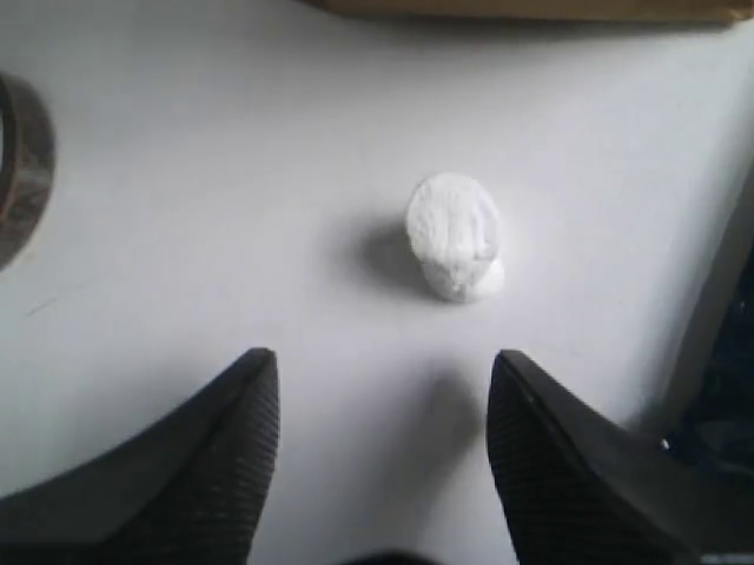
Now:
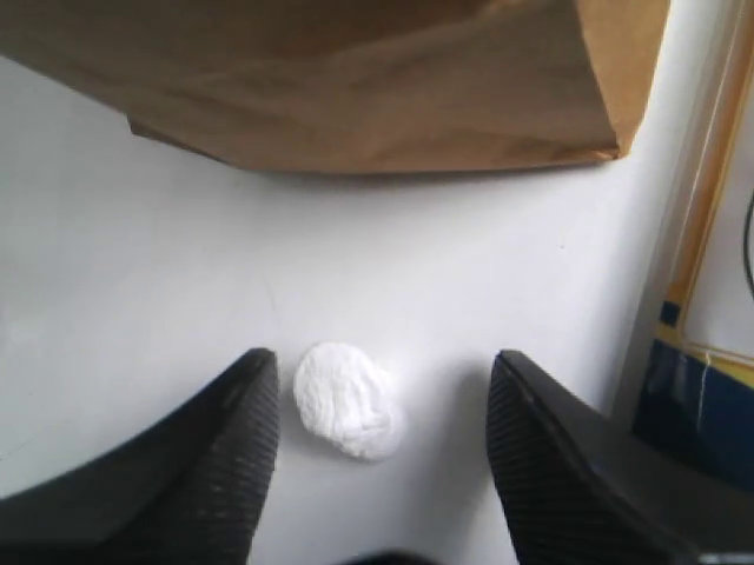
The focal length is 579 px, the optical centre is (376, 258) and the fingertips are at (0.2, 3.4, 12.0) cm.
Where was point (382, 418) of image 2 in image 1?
[493, 252]
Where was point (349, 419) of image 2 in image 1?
[463, 245]
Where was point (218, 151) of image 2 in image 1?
out of view
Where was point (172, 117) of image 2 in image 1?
out of view
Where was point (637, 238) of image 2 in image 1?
out of view
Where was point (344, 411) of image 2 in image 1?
[458, 238]
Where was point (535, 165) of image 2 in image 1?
[665, 18]
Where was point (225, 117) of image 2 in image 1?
out of view
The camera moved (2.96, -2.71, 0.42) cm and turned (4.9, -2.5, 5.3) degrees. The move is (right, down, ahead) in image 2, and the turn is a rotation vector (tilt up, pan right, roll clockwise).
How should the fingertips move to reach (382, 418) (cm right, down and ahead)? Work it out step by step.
In image 1: (493, 252)
Lens distortion: small
With the camera's turn undone = (493, 252) rotated by (-4.9, 2.5, -5.3) degrees = (521, 290)
Parallax in x = 521 - 382 = 139 px
Pixels from centre = 521 - 376 = 145 px
Depth = (focal length * move right - pixels from centre * move ahead) / parallax = (579 * 2.96 - 145 * 0.42) / 139 = (1713.84 - 60.9) / 139 = 1652.94 / 139 = 11.9 cm
Right of the camera = (x - centre x) * depth / focal length = (382 - 376) * 11.9 / 579 = 0.1 cm
Down from the camera = (y - centre y) * depth / focal length = (418 - 258) * 11.9 / 579 = 3.3 cm
From the fingertips = (right, down, depth) - fingertips = (0.1, 3.3, 11.9) - (0.2, 3.4, 12.0) = (-0.1, -0.1, -0.1) cm
Between the fingers? yes
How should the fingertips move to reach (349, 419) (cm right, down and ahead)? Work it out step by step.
In image 1: (463, 245)
Lens distortion: small
With the camera's turn undone = (463, 245) rotated by (-4.9, 2.5, -5.3) degrees = (490, 285)
Parallax in x = 490 - 349 = 141 px
Pixels from centre = 490 - 376 = 114 px
Depth = (focal length * move right - pixels from centre * move ahead) / parallax = (579 * 2.96 - 114 * 0.42) / 141 = (1713.84 - 47.88) / 141 = 1665.96 / 141 = 11.8 cm
Right of the camera = (x - centre x) * depth / focal length = (349 - 376) * 11.8 / 579 = -0.6 cm
Down from the camera = (y - centre y) * depth / focal length = (419 - 258) * 11.8 / 579 = 3.3 cm
From the fingertips = (right, down, depth) - fingertips = (-0.6, 3.3, 11.8) - (0.2, 3.4, 12.0) = (-0.8, -0.1, -0.2) cm
Between the fingers? yes
